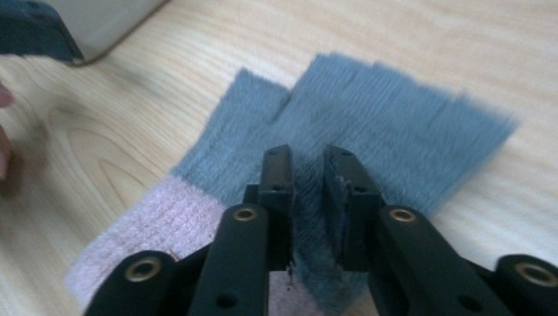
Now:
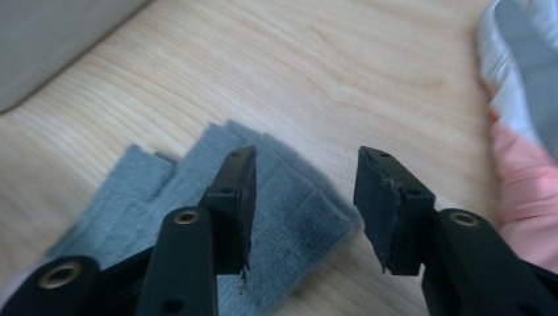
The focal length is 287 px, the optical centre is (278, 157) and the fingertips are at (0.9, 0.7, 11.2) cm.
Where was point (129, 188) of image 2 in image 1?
[246, 111]
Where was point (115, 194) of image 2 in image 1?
[229, 120]
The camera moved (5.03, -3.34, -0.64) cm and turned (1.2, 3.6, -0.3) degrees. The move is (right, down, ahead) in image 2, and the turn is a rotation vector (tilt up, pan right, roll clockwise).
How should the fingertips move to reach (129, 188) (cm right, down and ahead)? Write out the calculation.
In image 1: (246, 111)
Lens distortion: small
Without the rotation = (246, 111) rotated by (-1.2, -3.6, 0.3) degrees = (228, 117)
Parallax in x = 228 − 129 = 99 px
Pixels from centre = 228 − 278 = -50 px
Depth = (focal length × move right − pixels from centre × move ahead) / parallax = (287 × 5.03 − (-50) × (-0.64)) / 99 = (1443.61 − 32) / 99 = 1411.61 / 99 = 14.3 cm
Right of the camera = (x − centre x) × depth / focal length = (129 − 278) × 14.3 / 287 = -7.4 cm
Down from the camera = (y − centre y) × depth / focal length = (188 − 157) × 14.3 / 287 = 1.5 cm
Offset = (right, down, depth) − fingertips = (-7.4, 1.5, 14.3) − (0.9, 0.7, 11.2) = (-8.3, 0.8, 3.1) cm
Between the fingers? no
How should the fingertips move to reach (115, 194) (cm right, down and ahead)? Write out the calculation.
In image 1: (229, 120)
Lens distortion: small
Without the rotation = (229, 120) rotated by (-1.2, -3.6, 0.3) degrees = (211, 125)
Parallax in x = 211 − 115 = 96 px
Pixels from centre = 211 − 278 = -67 px
Depth = (focal length × move right − pixels from centre × move ahead) / parallax = (287 × 5.03 − (-67) × (-0.64)) / 96 = (1443.61 − 42.88) / 96 = 1400.73 / 96 = 14.6 cm
Right of the camera = (x − centre x) × depth / focal length = (115 − 278) × 14.6 / 287 = -8.3 cm
Down from the camera = (y − centre y) × depth / focal length = (194 − 157) × 14.6 / 287 = 1.9 cm
Offset = (right, down, depth) − fingertips = (-8.3, 1.9, 14.6) − (0.9, 0.7, 11.2) = (-9.2, 1.2, 3.4) cm
Between the fingers? no
